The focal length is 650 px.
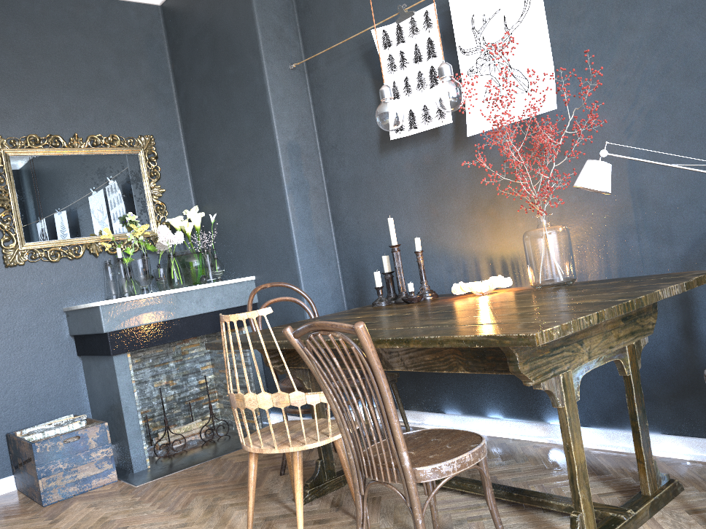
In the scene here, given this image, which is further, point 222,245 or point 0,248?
point 222,245

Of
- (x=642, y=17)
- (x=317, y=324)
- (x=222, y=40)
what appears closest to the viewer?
(x=317, y=324)

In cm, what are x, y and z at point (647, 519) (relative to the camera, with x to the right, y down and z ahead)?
(92, 80, 201)

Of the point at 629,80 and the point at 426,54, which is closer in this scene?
the point at 629,80

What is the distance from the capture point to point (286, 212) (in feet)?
12.3

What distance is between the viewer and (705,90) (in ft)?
7.49

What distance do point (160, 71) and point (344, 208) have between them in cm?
177

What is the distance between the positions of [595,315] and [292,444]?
42.6 inches

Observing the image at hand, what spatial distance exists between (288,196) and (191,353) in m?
1.39

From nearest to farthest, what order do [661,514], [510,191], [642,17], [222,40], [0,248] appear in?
[661,514]
[642,17]
[510,191]
[0,248]
[222,40]

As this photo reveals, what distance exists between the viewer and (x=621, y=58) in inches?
98.1

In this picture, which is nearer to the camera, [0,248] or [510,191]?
[510,191]

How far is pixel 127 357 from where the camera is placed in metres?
3.58

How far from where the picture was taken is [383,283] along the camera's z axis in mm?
3648

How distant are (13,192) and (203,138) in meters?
1.21

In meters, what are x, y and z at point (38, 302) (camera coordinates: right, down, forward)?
(-1.87, 0.23, 3.83)

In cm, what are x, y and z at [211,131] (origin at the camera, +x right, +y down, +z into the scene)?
(-92, -87, 426)

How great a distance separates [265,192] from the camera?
3884 millimetres

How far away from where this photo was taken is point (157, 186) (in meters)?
4.35

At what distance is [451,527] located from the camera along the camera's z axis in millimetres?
2191

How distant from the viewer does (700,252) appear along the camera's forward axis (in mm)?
2359

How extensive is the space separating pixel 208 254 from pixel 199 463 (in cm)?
131

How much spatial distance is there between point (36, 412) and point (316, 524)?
218 cm
